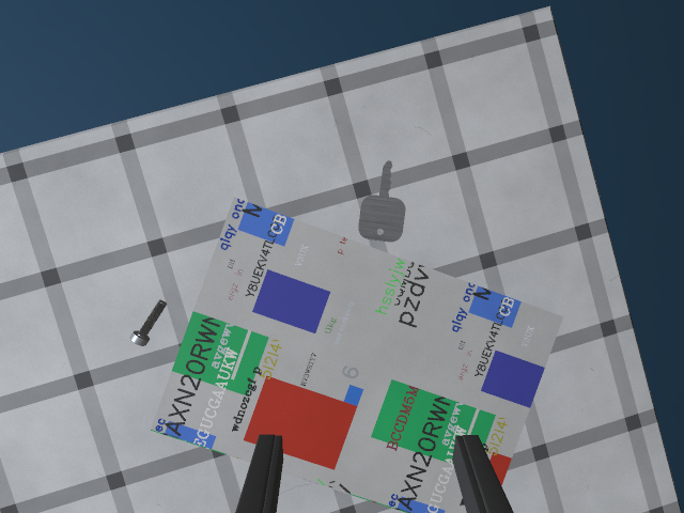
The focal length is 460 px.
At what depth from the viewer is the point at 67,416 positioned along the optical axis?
25.6 centimetres

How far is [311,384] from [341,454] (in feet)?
0.131

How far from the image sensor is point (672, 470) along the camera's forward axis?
124.9 cm

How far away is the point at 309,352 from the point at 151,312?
94 mm

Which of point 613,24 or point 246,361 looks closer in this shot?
point 246,361

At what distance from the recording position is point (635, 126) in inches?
47.74

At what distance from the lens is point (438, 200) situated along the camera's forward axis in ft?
0.869

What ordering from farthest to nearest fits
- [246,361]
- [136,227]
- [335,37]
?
[335,37], [136,227], [246,361]

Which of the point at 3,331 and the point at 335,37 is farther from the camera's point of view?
the point at 335,37

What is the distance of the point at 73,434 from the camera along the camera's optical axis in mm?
256

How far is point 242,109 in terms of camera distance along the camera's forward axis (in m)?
0.256

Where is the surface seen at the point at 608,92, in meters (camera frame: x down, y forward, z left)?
(-0.428, 1.205, -0.696)

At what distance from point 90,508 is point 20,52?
123.4cm

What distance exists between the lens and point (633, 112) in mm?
1211

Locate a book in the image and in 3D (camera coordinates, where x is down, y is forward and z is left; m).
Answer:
[352, 362], at (0.054, 0.236, -0.005)

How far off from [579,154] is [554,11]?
3.799ft

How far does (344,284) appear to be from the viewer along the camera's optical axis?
234 mm

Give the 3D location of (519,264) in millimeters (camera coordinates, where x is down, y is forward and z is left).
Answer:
(5, 269, -104)

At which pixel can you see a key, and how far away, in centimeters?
(382, 212), 26.0 centimeters

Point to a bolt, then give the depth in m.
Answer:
(145, 328), 0.250 m
